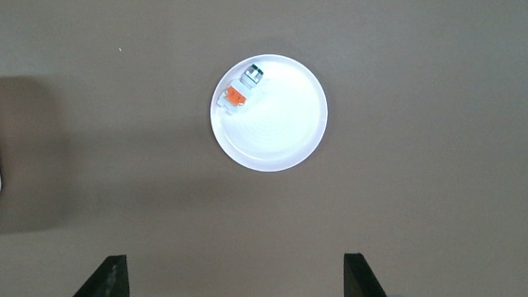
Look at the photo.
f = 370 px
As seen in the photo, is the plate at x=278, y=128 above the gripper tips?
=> yes
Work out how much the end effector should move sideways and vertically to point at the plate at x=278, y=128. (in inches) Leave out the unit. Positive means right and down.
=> (+1.7, -0.3)
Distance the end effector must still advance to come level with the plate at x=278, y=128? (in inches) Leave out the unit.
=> 17.2
